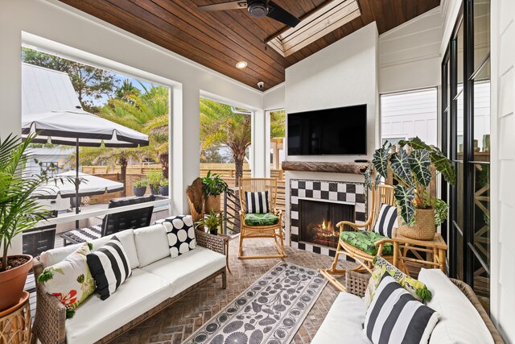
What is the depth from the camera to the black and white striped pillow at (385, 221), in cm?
275.4
